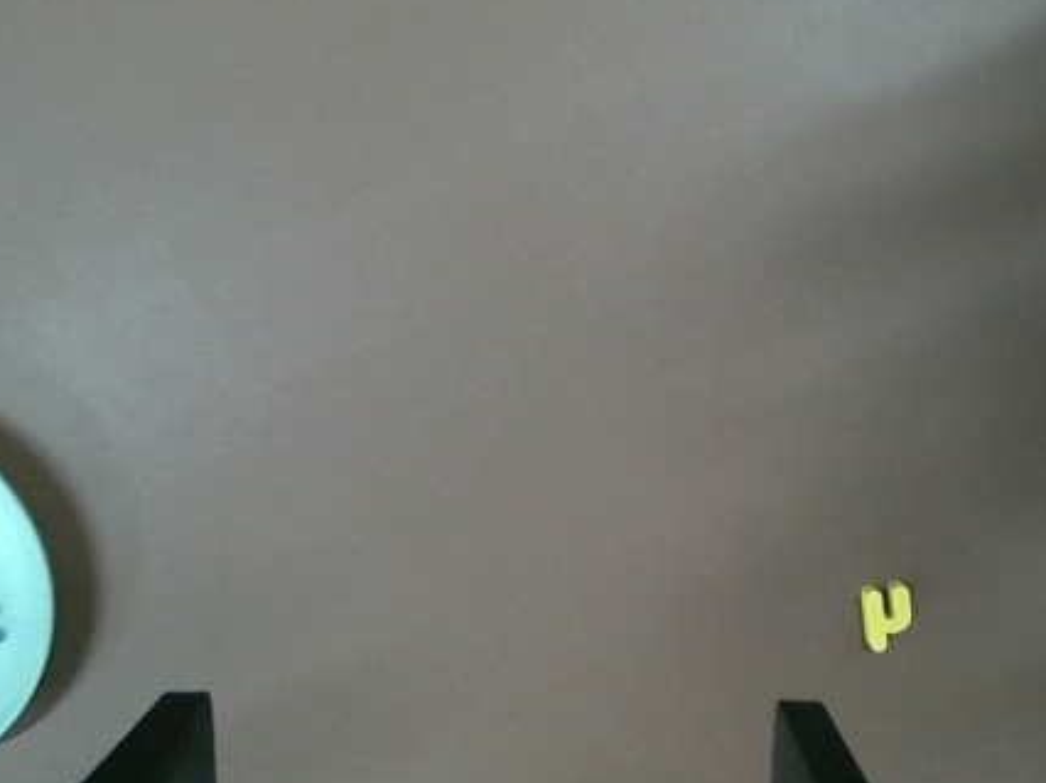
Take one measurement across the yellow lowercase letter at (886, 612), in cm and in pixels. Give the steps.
Real span ≈ 3.4 cm
Edge pixels: (886, 585), (886, 649)
Span in the image = 649 - 585 = 64 px
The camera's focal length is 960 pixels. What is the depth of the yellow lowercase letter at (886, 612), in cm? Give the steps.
Distance = focal length * real span / span in the image = 960 * 3.4 / 64 = 51.0 cm
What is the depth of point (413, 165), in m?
0.468
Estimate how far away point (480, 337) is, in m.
0.480
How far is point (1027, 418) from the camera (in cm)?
49.1
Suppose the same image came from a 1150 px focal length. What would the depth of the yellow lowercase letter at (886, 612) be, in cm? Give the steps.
Distance = focal length * real span / span in the image = 1150 * 3.4 / 64 = 61.1 cm
